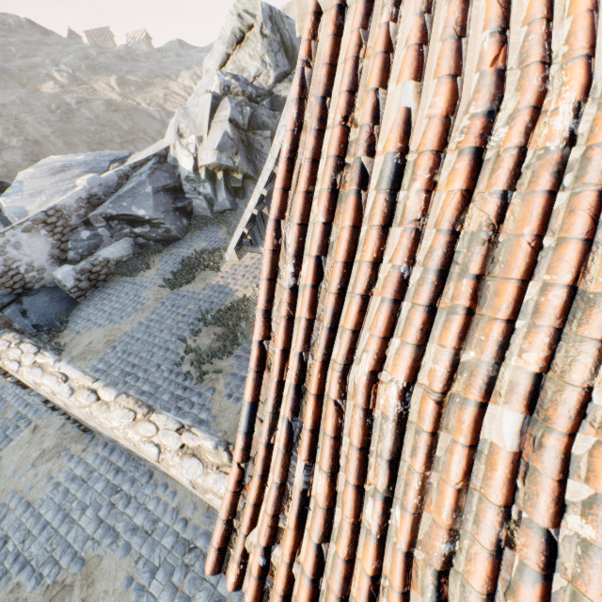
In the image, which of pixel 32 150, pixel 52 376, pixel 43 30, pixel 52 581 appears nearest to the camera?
pixel 52 376

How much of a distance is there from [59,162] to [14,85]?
4968 cm

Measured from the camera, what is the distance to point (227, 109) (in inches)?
528

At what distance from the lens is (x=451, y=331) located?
159 centimetres

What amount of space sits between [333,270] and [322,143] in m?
0.89

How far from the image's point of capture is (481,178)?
1.62m

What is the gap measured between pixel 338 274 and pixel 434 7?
1.66 m

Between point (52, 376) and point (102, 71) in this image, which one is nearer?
point (52, 376)

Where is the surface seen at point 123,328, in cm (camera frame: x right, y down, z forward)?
(-562, 88, 954)

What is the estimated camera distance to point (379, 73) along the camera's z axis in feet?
6.12

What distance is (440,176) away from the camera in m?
1.71

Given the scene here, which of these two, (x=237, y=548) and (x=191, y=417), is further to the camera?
(x=191, y=417)

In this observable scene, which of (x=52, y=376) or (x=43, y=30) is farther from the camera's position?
(x=43, y=30)

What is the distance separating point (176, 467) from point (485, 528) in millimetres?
2523

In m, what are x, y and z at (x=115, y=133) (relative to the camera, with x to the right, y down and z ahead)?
(-24.59, -22.23, 39.84)

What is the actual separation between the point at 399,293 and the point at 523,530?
1296mm

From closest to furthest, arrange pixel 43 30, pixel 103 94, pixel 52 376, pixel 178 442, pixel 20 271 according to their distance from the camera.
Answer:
1. pixel 178 442
2. pixel 52 376
3. pixel 20 271
4. pixel 103 94
5. pixel 43 30

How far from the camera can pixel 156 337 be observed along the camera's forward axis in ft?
29.3

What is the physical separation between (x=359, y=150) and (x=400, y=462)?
1880 millimetres

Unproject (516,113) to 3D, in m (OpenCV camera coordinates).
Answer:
(1.10, -0.96, 1.53)

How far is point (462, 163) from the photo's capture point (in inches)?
63.7

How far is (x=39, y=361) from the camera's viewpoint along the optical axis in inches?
175

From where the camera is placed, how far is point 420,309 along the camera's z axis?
166 centimetres
